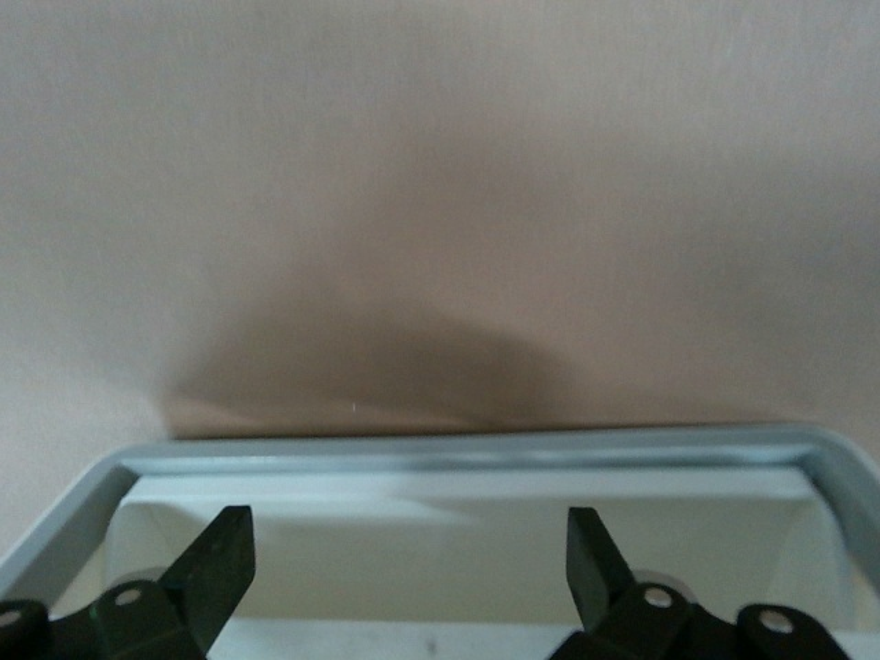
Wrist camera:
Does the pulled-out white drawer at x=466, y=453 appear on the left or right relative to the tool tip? right
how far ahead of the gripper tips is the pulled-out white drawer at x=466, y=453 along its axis approximately 3.2 centimetres
